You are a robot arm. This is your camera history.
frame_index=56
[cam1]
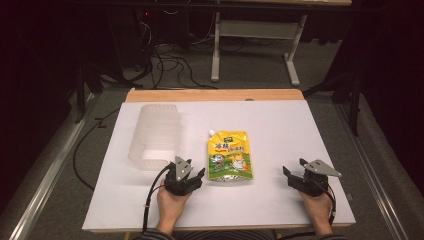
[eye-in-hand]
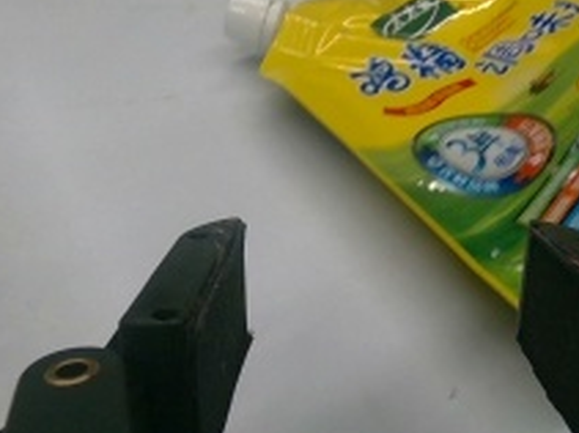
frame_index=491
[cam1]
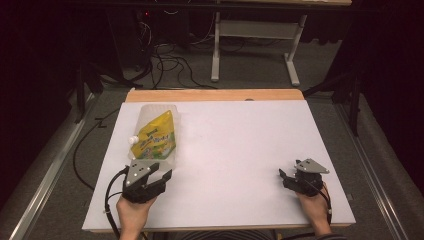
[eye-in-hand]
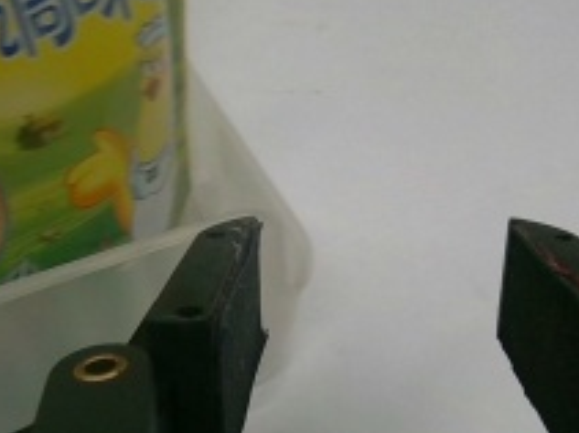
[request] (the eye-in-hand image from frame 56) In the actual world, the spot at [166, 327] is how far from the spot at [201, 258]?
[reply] The direct distance between the spot at [166, 327] and the spot at [201, 258] works out to 18mm.
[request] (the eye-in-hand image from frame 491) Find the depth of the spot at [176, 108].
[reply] The camera sees the spot at [176, 108] at a depth of 190mm.
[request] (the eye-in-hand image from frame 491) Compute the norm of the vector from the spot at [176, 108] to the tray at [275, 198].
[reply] A straight line from the spot at [176, 108] to the tray at [275, 198] would be 42mm long.
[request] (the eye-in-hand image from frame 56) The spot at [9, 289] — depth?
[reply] Looking through the camera, the spot at [9, 289] is about 174mm away.
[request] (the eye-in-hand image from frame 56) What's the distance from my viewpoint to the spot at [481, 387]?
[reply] The photo places the spot at [481, 387] at a depth of 140mm.
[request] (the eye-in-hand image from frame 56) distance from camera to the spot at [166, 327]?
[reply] The spot at [166, 327] has a depth from the camera of 71mm.
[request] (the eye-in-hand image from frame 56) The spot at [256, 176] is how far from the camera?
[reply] The spot at [256, 176] has a depth from the camera of 199mm.
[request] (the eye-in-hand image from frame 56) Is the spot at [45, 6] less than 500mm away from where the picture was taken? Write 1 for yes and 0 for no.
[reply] 1
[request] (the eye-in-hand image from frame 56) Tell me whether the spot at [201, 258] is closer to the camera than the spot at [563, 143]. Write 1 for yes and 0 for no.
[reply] 1
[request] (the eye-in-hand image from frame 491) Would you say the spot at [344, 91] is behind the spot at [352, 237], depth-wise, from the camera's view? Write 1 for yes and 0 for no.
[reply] 1
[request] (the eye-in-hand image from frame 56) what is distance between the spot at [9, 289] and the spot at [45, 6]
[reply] Taking depth into account, the spot at [9, 289] and the spot at [45, 6] are 172mm apart.
